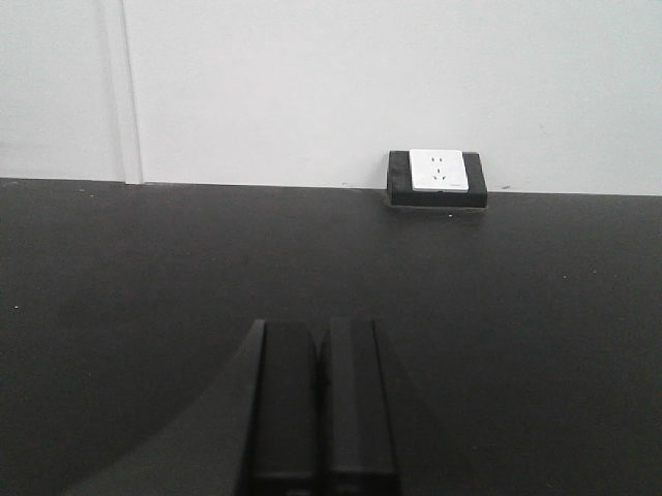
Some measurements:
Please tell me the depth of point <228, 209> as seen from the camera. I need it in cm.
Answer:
About 74.1 cm
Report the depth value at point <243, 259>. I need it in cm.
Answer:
About 58.5 cm
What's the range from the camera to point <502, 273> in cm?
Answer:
About 56.8 cm
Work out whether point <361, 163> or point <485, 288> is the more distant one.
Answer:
Point <361, 163>
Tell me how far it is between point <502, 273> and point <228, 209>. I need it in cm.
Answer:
About 38.6 cm
